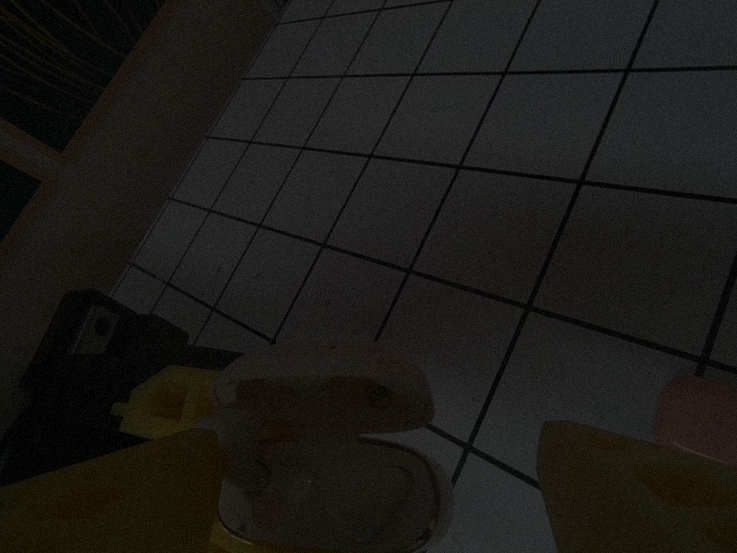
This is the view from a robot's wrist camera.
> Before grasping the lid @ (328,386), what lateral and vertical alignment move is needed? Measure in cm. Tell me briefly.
Move 1.1 centimeters to the left and 0.3 centimeters up.
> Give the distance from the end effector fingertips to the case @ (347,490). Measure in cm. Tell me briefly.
Around 1.6 centimeters to the case @ (347,490).
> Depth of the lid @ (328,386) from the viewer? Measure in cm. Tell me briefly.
The depth is 10.6 centimeters.
